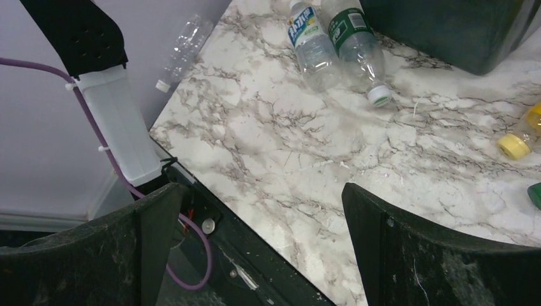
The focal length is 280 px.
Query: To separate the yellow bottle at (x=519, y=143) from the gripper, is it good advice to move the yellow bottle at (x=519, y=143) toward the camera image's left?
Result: no
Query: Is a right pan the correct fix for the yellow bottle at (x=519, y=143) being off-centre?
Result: yes
